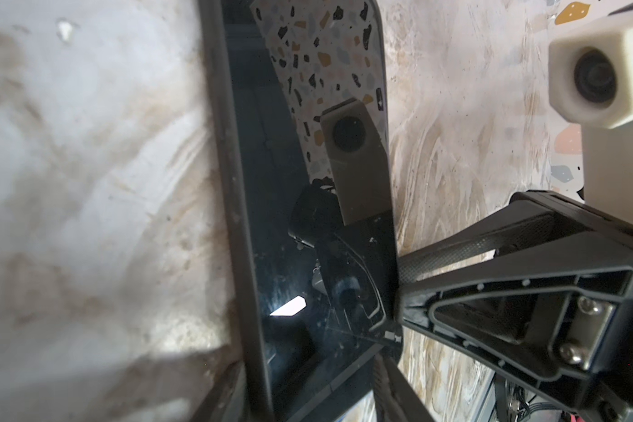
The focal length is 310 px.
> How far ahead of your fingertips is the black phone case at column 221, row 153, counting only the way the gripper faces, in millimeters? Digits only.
25
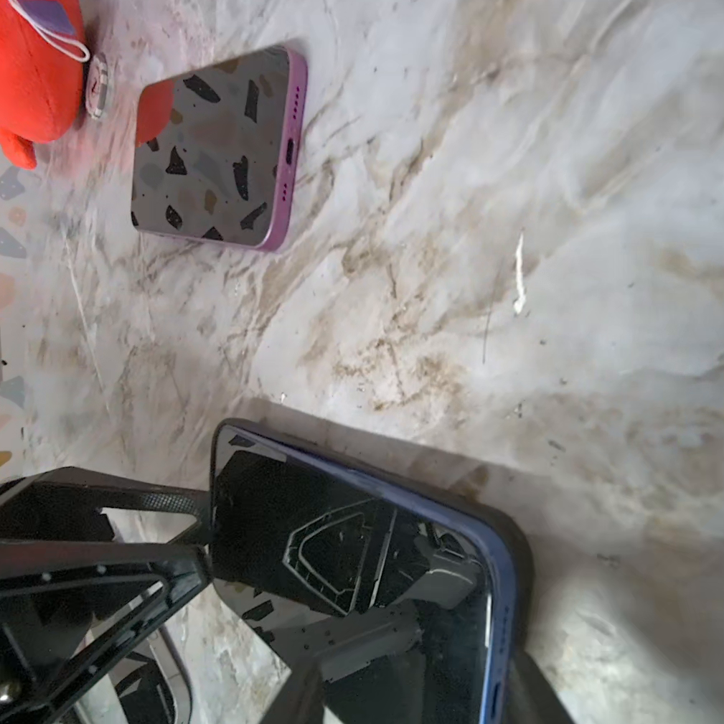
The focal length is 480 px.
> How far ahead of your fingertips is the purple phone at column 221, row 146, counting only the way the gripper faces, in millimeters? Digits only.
175
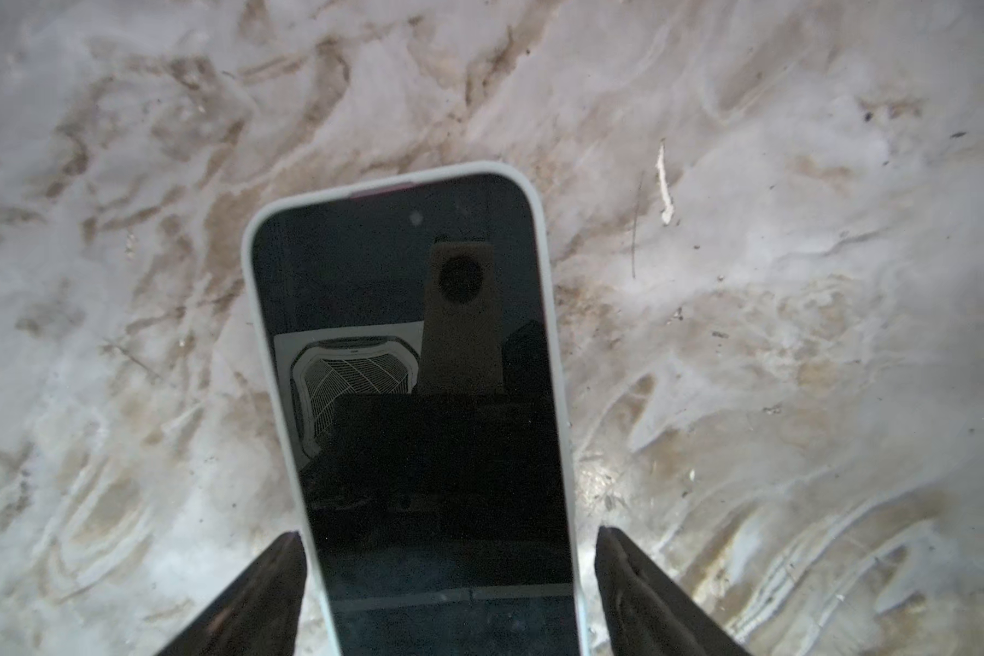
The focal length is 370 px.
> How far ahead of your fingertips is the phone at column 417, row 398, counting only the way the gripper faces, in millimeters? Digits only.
20
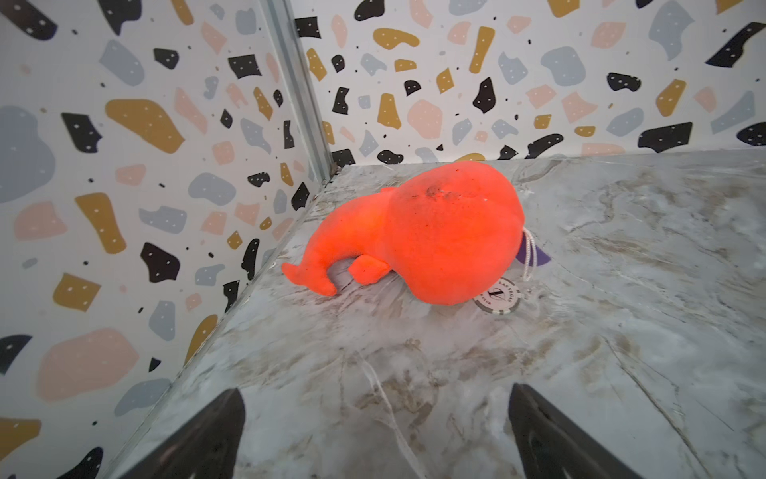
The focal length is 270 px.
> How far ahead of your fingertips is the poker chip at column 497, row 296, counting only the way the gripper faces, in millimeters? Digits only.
131
